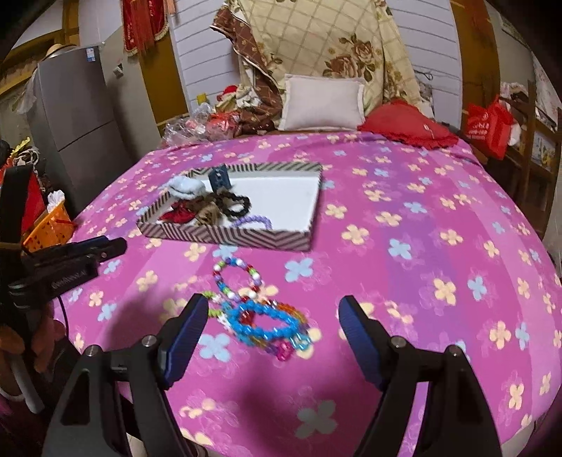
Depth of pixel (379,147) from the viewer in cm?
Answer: Around 55.7 cm.
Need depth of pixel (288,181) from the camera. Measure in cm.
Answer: Close to 44.4 cm.
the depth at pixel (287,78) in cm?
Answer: Roughly 91.6 cm from the viewpoint.
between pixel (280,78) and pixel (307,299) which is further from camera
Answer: Pixel (280,78) is more distant.
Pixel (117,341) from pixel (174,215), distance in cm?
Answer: ~25.3 cm
